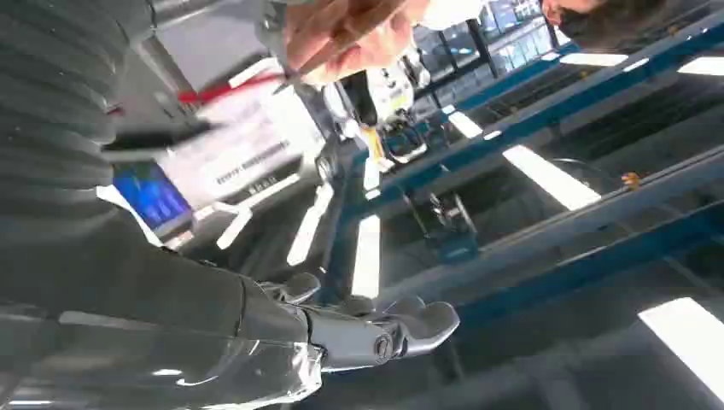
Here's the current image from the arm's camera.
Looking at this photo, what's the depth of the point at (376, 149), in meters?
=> 2.206 meters
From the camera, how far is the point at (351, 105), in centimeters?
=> 204.6 centimeters
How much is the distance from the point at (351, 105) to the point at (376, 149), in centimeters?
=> 30.9 centimeters
